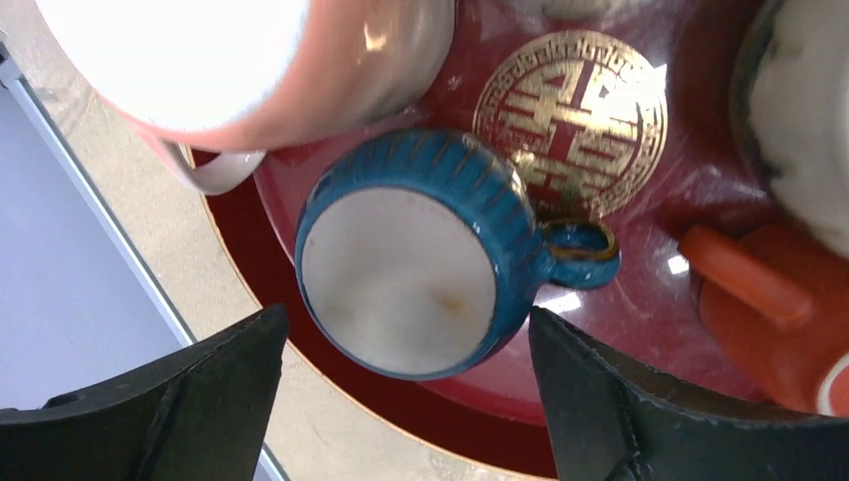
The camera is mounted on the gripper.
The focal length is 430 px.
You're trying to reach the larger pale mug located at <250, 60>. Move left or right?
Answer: Left, as far as I can tell.
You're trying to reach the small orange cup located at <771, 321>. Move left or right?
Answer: Right, as far as I can tell.
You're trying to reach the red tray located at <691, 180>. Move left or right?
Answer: Right, as far as I can tell.
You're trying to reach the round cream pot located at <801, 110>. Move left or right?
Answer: Right, as far as I can tell.
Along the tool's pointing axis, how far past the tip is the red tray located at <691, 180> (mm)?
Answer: 40 millimeters from the fingertips.
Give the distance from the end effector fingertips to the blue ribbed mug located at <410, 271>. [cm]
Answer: My estimate: 2.9 centimeters.
